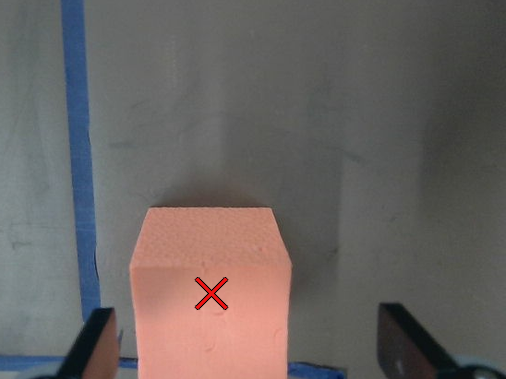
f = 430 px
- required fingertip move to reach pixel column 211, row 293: left: 12 mm, up: 11 mm and back: 6 mm
